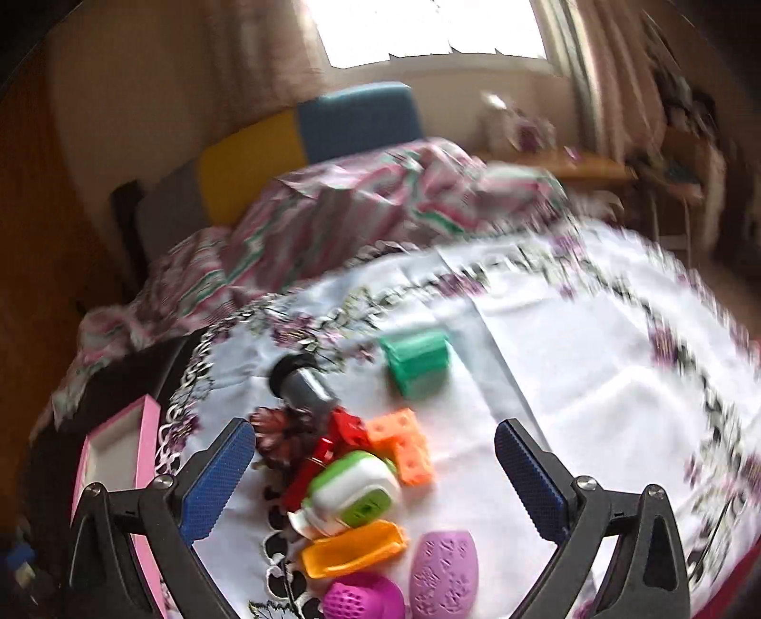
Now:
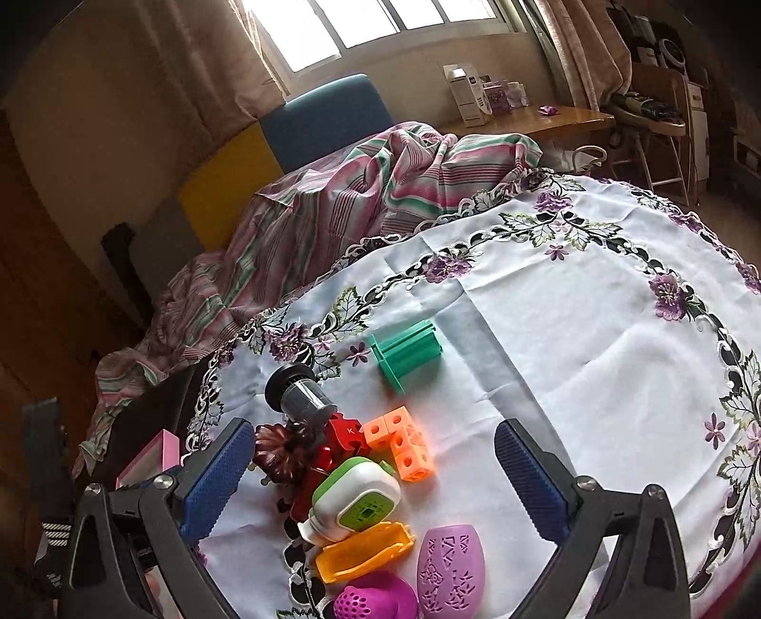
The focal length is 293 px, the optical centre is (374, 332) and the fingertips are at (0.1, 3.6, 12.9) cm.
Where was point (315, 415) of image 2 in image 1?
[317, 405]
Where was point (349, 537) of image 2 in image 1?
[343, 533]
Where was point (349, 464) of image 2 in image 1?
[352, 458]
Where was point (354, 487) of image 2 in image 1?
[357, 482]
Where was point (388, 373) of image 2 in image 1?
[398, 376]
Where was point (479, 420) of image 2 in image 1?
[481, 434]
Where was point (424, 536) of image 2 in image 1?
[421, 539]
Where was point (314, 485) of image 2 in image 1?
[310, 476]
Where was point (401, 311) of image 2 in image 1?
[414, 319]
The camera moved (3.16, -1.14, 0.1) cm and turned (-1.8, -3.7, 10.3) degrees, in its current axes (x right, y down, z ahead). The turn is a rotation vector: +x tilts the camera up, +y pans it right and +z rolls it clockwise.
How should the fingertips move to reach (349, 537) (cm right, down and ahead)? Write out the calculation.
Match in image 1: (343, 533)
Lens distortion: too large to triangulate
Depth by eye ≈ 17.3 cm
Right of the camera ≈ -1.8 cm
Down from the camera ≈ 14.8 cm
From the fingertips = (right, down, depth) - fingertips = (-1.8, 14.8, 17.3) - (0.1, 3.6, 12.9) = (-1.9, 11.2, 4.4) cm
Between the fingers? no
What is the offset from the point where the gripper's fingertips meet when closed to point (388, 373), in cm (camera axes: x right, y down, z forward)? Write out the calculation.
Match in image 1: (398, 376)
Lens distortion: small
With the camera's turn undone = (398, 376) rotated by (1.8, 3.7, -10.3) degrees = (424, 360)
Shift in x = 424 - 388 = 36 px
Pixels from centre = 424 - 374 = 50 px
Depth = (focal length × move right - pixels from centre × move ahead) / shift = (293 × 3.16 - 50 × 0.1) / 36 = (925.88 - 5) / 36 = 920.88 / 36 = 25.6 cm
Right of the camera = (x - centre x) × depth / focal length = (388 - 374) × 25.6 / 293 = 1.2 cm
Down from the camera = (y - centre y) × depth / focal length = (373 - 332) × 25.6 / 293 = 3.6 cm
From the fingertips = (right, down, depth) - fingertips = (1.2, 3.6, 25.6) - (0.1, 3.6, 12.9) = (1.1, 0.0, 12.7) cm
Between the fingers? no
